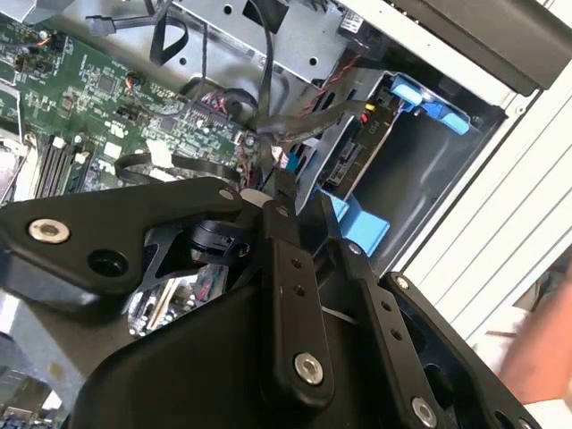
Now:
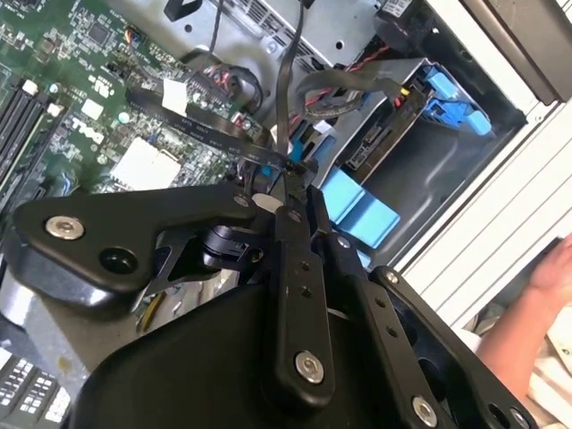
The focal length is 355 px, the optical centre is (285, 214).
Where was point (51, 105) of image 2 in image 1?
[77, 154]
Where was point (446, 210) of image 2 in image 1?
[434, 214]
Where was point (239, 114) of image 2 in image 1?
[241, 133]
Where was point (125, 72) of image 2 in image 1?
[133, 114]
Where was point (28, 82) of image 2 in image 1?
[56, 138]
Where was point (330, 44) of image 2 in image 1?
[303, 62]
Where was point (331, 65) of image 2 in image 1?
[308, 82]
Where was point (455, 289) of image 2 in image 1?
[495, 268]
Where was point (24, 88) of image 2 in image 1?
[54, 143]
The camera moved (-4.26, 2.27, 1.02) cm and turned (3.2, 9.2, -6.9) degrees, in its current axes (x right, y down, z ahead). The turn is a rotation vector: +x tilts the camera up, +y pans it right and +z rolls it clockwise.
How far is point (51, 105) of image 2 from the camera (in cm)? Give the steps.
In image 1: (77, 154)
Lens distortion: small
Without the rotation = (77, 154) rotated by (-3.2, -9.2, 6.9) degrees = (4, 138)
Shift in x = 4 - 51 = -47 px
Pixels from centre = 4 - 285 = -281 px
Depth = (focal length * move right - pixels from centre * move ahead) / shift = (355 * (-4.26) - (-281) * 1.02) / (-47) = (-1512.3 - (-286.62)) / (-47) = -1225.68 / (-47) = 26.1 cm
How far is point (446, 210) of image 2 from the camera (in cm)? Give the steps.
In image 1: (434, 214)
Lens distortion: small
Without the rotation = (434, 214) rotated by (-3.2, -9.2, 6.9) degrees = (369, 247)
Shift in x = 369 - 446 = -77 px
Pixels from centre = 369 - 285 = 84 px
Depth = (focal length * move right - pixels from centre * move ahead) / shift = (355 * (-4.26) - 84 * 1.02) / (-77) = (-1512.3 - 85.68) / (-77) = -1597.98 / (-77) = 20.8 cm
